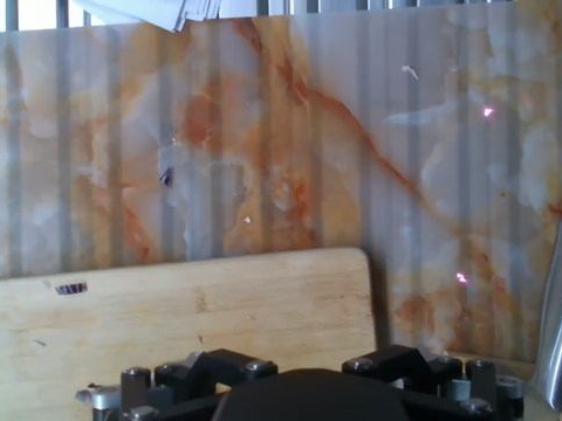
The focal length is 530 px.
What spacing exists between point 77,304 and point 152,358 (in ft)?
0.23

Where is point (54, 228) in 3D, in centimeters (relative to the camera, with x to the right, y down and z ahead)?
(-17.9, 1.4, 43.6)

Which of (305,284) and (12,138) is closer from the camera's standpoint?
(305,284)

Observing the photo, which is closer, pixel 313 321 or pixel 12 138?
pixel 313 321

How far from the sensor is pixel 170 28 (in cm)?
42.9

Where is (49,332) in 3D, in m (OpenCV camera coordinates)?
(-0.174, 0.092, 0.417)

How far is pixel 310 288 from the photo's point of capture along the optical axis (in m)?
0.41

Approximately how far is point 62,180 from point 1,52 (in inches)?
4.44

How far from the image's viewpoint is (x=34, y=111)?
1.431 feet

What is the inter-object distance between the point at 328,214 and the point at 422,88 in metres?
0.13

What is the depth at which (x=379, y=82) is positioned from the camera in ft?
1.38

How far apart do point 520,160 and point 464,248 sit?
84 millimetres

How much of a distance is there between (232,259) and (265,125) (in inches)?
4.32

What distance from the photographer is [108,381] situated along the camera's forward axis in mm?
415

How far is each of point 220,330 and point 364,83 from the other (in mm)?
225

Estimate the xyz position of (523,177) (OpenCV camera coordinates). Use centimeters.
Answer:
(19.6, -2.7, 41.5)

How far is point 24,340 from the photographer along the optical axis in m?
0.42

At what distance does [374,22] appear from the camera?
16.57 inches

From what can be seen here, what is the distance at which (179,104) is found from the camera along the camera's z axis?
43.0 centimetres

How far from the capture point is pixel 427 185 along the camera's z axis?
1.378 ft
